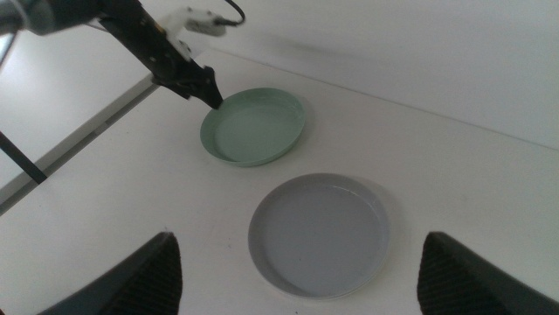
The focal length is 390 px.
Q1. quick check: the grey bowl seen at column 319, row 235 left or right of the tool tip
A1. right

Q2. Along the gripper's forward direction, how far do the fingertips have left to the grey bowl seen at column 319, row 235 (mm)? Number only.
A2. 356

